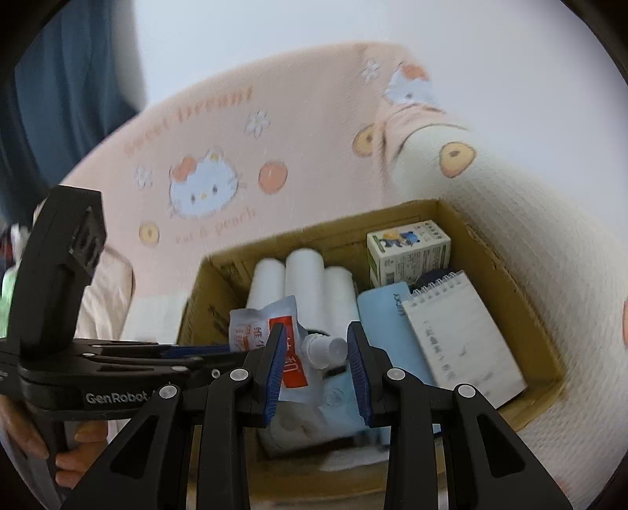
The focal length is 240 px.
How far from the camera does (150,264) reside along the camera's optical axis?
50.7 centimetres

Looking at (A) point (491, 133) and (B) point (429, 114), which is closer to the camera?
(A) point (491, 133)

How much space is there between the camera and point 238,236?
0.522 metres

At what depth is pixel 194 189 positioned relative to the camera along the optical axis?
0.465 m

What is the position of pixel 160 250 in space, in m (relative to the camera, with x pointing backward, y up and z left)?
(-0.500, 0.032, 0.370)

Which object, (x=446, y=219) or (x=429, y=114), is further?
(x=429, y=114)

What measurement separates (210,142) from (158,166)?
0.131 m

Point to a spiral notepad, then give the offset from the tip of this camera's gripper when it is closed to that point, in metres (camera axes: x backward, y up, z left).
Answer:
[459, 334], offset (-0.046, -0.024, -0.124)

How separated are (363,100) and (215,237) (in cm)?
43.3

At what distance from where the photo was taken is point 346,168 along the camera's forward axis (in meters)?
0.484

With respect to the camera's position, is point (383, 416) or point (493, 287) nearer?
point (383, 416)

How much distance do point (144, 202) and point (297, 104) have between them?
40.1 centimetres

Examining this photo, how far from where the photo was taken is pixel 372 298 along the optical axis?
0.816 feet

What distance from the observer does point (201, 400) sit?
0.214 feet

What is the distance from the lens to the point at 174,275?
52.7 centimetres

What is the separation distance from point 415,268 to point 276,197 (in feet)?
1.150

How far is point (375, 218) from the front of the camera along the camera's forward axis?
0.282 meters

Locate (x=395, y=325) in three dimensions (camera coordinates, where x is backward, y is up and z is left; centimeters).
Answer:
(-21.6, -5.9, -7.7)
